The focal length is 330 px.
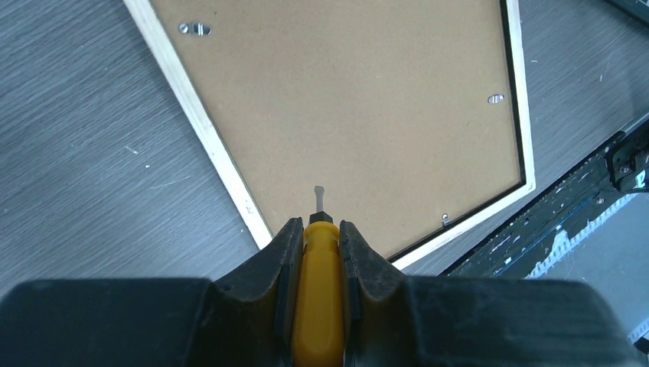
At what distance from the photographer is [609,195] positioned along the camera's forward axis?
50.5 centimetres

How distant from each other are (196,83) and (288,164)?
103mm

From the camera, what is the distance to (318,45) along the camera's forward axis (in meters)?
0.283

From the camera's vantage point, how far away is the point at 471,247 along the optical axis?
44.0 cm

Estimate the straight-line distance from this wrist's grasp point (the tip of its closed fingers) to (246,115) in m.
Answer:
0.166

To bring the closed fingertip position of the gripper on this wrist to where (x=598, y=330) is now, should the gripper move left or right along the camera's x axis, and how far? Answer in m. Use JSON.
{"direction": "right", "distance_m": 0.029}

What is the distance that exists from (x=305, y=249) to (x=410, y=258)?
0.304 meters

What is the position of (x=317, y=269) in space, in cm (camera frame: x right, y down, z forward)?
(-0.2, 2.2, 8.7)

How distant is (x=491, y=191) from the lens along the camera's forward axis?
0.410 m

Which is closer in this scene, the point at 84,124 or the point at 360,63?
the point at 84,124

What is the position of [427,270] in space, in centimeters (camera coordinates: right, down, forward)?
(13.3, 10.9, 42.6)

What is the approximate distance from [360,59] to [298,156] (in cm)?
10.5

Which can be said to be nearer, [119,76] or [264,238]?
[119,76]

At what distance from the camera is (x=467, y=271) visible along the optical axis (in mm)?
451

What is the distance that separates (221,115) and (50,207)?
0.505 ft

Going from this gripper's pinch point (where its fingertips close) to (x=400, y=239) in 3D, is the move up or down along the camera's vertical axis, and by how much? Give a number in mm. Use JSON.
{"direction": "down", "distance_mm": 45}

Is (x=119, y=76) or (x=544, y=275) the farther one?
(x=544, y=275)

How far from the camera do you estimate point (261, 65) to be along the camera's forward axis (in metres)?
0.273

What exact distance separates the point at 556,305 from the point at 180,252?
322 mm

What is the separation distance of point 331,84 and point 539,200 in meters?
0.355

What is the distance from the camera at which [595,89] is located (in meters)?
0.428

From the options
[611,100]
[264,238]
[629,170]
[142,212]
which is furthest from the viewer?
[629,170]

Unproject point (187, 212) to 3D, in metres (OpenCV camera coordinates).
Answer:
(-0.124, 0.025, 0.300)

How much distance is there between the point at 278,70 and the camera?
0.915 feet

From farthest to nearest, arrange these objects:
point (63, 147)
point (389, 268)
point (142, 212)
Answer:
1. point (142, 212)
2. point (63, 147)
3. point (389, 268)

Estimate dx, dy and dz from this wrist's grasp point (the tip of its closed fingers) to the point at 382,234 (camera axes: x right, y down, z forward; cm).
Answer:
(6.7, 3.7, 22.1)

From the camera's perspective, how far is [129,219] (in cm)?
28.5
